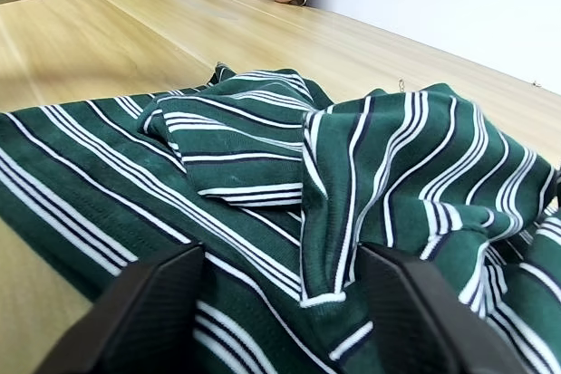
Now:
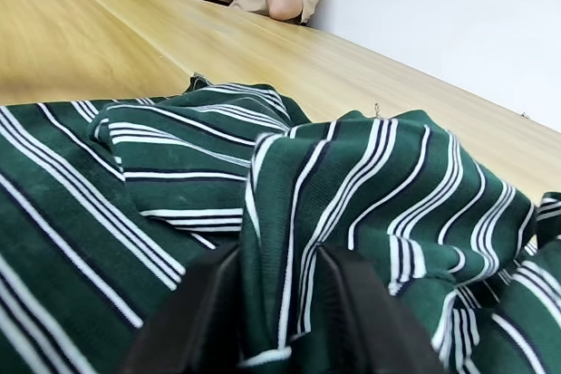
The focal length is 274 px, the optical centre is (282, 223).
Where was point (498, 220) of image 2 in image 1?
[521, 183]
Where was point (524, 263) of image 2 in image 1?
[547, 220]
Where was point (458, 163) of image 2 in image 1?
[483, 130]
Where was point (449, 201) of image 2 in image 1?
[476, 166]
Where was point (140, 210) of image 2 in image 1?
[198, 190]
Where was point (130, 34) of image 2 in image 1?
[142, 29]
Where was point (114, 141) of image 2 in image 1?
[171, 129]
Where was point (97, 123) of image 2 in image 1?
[147, 115]
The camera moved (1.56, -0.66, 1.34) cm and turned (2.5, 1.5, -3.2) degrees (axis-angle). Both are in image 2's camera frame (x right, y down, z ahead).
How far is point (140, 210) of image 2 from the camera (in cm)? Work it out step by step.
Same point in image 1: (198, 190)
Lens distortion: small
Without the rotation = (198, 190) rotated by (-2.5, -1.5, 3.2) degrees = (192, 197)
Shift in x = 192 - 140 = 52 px
Pixels from centre = 192 - 282 = -90 px
Depth = (focal length * move right - pixels from centre * move ahead) / shift = (274 * 1.56 - (-90) * 1.34) / 52 = (427.44 - (-120.6)) / 52 = 548.04 / 52 = 10.5 cm
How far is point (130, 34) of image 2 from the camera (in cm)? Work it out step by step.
Same point in image 1: (142, 29)
Lens distortion: small
Without the rotation = (142, 29) rotated by (-2.5, -1.5, 3.2) degrees = (148, 37)
Shift in x = 148 - 130 = 18 px
Pixels from centre = 148 - 282 = -134 px
Depth = (focal length * move right - pixels from centre * move ahead) / shift = (274 * 1.56 - (-134) * 1.34) / 18 = (427.44 - (-179.56)) / 18 = 607 / 18 = 33.7 cm
